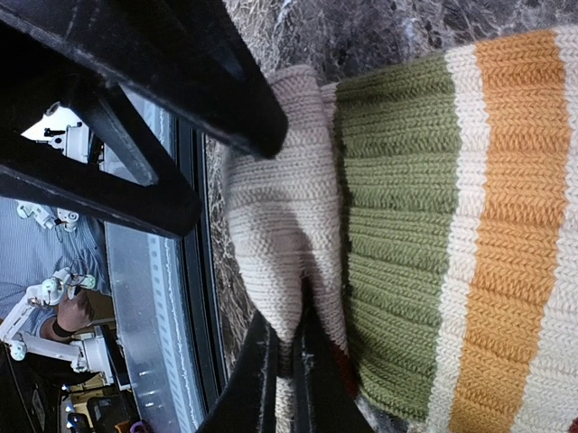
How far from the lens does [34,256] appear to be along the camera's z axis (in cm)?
75.1

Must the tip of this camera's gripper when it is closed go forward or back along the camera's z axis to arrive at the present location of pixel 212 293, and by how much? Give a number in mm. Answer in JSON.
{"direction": "forward", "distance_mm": 84}

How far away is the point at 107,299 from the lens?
0.874 m

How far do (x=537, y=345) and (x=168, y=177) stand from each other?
9.1 centimetres

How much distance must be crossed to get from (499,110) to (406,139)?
0.022m

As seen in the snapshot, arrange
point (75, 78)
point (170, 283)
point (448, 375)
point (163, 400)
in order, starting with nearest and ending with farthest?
point (448, 375), point (75, 78), point (170, 283), point (163, 400)

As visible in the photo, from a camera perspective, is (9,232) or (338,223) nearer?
(338,223)

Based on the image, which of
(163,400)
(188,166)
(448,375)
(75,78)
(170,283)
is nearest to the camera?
(448,375)

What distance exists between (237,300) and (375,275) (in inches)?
3.45

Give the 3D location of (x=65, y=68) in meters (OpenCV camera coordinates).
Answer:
(-0.064, -0.045, 0.070)

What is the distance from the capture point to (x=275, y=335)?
69 mm

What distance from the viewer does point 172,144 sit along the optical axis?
204 millimetres

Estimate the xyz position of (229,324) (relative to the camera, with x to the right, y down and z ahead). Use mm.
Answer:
(-26, 55, 151)

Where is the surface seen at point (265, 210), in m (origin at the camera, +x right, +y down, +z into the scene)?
(-0.004, -0.002, 0.075)

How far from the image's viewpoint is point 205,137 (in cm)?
16.2

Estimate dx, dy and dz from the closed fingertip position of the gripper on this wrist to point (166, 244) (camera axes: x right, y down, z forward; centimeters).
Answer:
(-8.1, -1.0, 12.7)

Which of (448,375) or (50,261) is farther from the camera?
(50,261)

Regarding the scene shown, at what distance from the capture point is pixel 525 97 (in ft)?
0.128

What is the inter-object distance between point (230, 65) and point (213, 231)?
111mm

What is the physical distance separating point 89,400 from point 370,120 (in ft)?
9.436

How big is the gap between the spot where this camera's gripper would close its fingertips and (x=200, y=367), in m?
0.152

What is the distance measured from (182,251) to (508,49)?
200 millimetres

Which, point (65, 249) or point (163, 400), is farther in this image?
point (65, 249)

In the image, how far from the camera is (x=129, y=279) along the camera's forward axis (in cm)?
35.4

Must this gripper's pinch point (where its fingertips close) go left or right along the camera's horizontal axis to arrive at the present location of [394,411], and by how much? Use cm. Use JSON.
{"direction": "right", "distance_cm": 2.8}

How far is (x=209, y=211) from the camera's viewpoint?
16.1cm

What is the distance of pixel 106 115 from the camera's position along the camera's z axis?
0.248ft
